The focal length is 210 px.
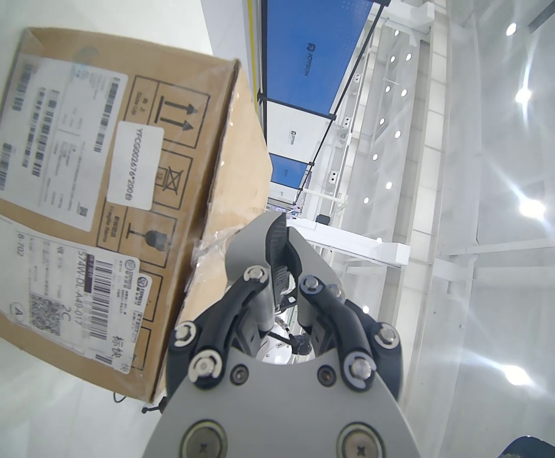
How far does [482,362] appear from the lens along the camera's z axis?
3.158 metres

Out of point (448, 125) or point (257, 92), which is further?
point (448, 125)

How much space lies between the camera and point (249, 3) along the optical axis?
1684mm

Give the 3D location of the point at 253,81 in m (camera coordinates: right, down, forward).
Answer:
(-0.358, -1.780, 2.443)

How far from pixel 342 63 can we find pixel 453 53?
222.40 inches

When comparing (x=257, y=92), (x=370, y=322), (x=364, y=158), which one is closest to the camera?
(x=370, y=322)

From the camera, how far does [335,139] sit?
6.326 meters

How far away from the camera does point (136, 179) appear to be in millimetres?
123

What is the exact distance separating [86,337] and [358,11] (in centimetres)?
253.0

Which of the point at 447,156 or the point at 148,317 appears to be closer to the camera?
the point at 148,317

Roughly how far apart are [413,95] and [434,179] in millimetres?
2535

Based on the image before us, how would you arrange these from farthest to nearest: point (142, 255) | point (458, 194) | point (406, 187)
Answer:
1. point (406, 187)
2. point (458, 194)
3. point (142, 255)

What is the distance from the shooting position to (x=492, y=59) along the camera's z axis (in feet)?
12.974

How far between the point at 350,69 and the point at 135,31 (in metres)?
2.610

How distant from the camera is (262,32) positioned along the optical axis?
6.526 ft

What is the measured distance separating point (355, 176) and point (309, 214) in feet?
6.183

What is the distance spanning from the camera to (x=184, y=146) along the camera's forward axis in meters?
0.121

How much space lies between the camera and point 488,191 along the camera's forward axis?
12.766ft

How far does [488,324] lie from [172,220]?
503.1 cm

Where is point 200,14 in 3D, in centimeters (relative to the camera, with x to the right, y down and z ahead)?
(-12.9, -33.3, 29.8)

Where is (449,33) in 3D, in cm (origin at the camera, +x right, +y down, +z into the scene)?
(456.0, -537.5, 498.8)

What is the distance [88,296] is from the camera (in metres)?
0.129

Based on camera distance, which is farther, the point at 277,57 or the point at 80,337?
the point at 277,57
